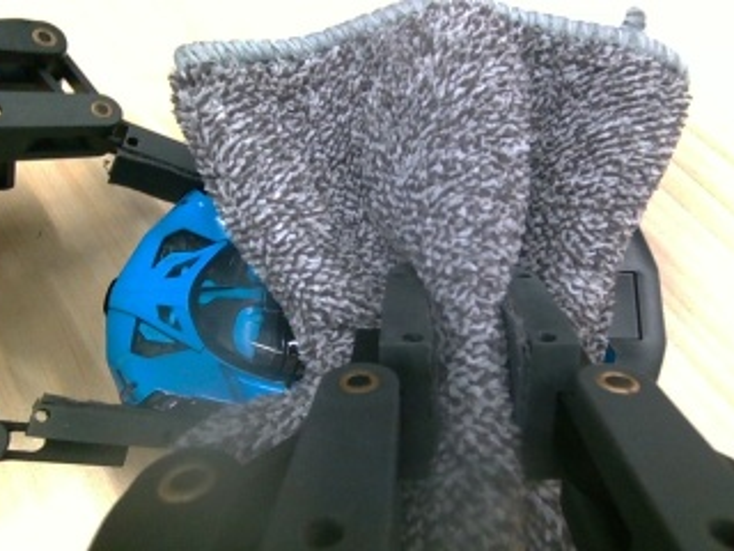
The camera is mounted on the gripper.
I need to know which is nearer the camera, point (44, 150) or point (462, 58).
I'd say point (462, 58).
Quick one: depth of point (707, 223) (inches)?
Maybe 5.9 inches.
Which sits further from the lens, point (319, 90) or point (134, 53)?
The farther one is point (134, 53).
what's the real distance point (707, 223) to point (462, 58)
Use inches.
Roughly 4.4 inches in a straight line.
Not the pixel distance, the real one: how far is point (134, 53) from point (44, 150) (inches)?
Looks like 3.5 inches.
